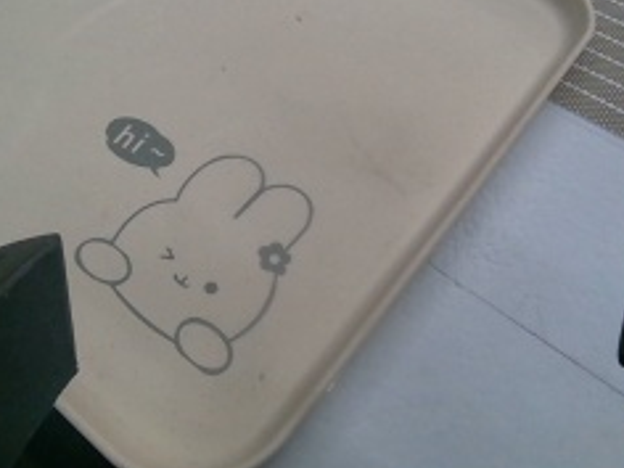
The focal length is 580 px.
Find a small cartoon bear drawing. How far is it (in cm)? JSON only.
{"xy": [194, 260], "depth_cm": 19.9}
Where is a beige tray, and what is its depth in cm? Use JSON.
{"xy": [220, 88], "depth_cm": 23.8}
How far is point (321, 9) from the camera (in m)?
0.261
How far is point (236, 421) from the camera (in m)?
0.173
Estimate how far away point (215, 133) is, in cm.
22.6
